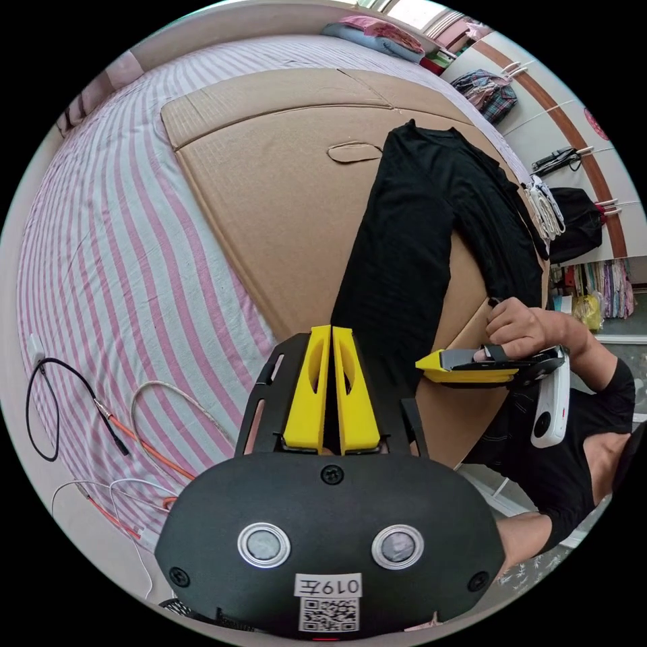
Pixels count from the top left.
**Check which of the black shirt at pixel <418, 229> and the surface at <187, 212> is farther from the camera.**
black shirt at pixel <418, 229>

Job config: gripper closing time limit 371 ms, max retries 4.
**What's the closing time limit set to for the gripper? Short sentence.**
The gripper closing time limit is 371 ms.

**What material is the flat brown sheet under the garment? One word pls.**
Cardboard

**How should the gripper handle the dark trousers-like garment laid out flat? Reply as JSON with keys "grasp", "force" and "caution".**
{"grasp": "pinch a free edge or hem", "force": "light but firm", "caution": "lift slowly so it doesn't bunch up or drag"}

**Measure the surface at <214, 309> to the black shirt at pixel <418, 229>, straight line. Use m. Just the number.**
0.356

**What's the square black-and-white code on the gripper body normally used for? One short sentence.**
It's scanned with a camera to read stored data, such as an ID or a link.

